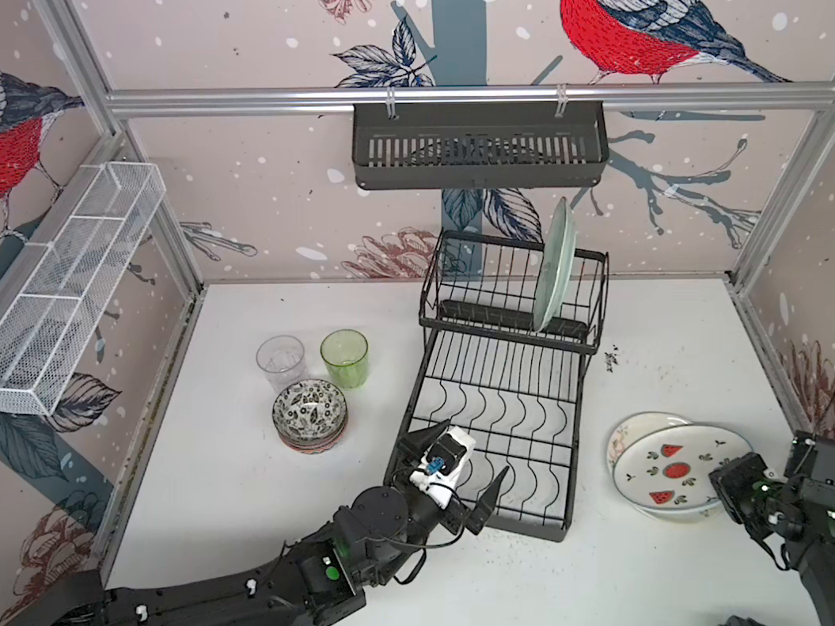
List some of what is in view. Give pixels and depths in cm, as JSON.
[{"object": "clear plastic cup", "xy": [283, 359], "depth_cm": 106.7}, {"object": "green glass tumbler", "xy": [347, 363], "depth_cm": 99.0}, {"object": "pink floral bowl", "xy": [305, 409], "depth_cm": 97.4}]
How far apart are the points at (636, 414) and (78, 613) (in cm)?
84.0
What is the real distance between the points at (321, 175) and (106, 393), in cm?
54.0
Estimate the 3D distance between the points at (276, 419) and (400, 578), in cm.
36.5
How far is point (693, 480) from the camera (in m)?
0.853
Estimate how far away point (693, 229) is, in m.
1.189
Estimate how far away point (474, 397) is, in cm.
102.3
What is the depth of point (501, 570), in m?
0.853
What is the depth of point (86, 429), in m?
0.919
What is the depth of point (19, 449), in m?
0.776
